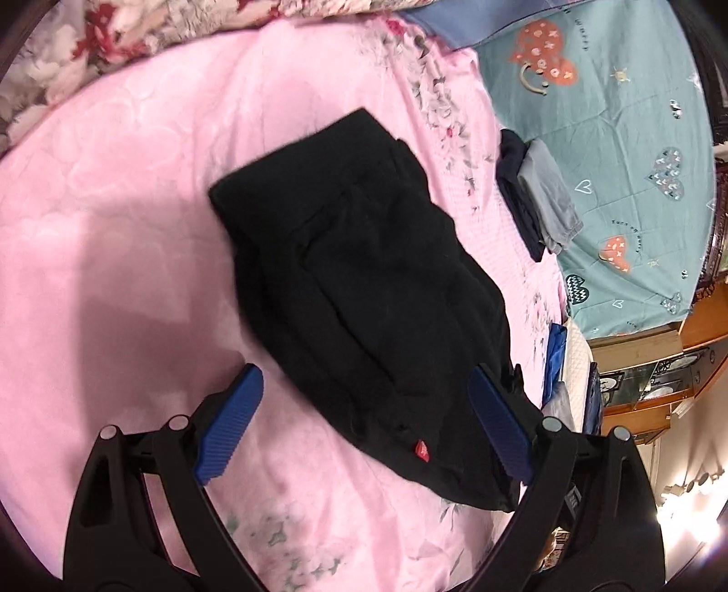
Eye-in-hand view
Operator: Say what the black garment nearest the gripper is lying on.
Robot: The black garment is lying on a pink floral sheet.
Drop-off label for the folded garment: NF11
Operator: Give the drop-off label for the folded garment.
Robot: The drop-off label for the folded garment is NF11.
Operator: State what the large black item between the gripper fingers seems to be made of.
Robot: Soft fabric
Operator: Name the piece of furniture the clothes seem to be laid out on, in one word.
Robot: Bed
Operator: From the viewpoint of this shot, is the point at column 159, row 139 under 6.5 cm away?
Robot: nope
